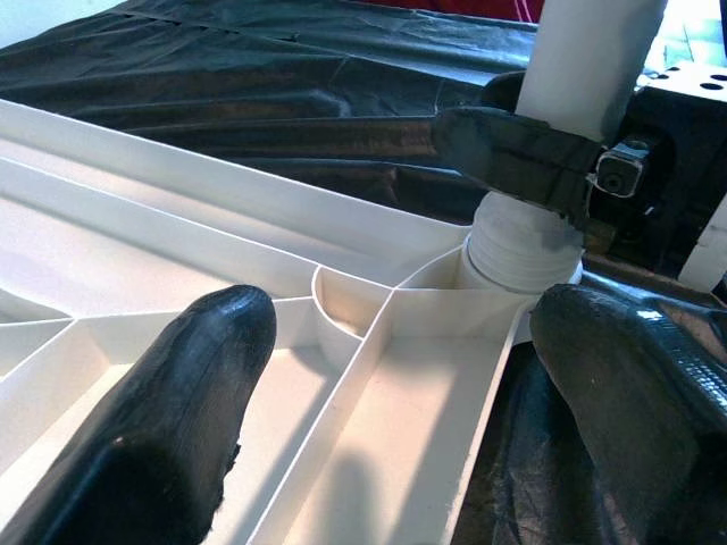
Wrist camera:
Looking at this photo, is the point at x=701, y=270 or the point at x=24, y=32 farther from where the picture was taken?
Looks like the point at x=24, y=32.
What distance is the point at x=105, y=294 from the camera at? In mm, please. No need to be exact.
I'd estimate 228 mm.
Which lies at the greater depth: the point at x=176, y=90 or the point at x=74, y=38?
The farther one is the point at x=74, y=38.
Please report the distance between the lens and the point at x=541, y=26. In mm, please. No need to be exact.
Depth: 132 mm.
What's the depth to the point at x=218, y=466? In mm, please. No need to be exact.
It's 71 mm away.
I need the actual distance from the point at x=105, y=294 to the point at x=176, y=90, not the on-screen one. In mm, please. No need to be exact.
The distance is about 280 mm.
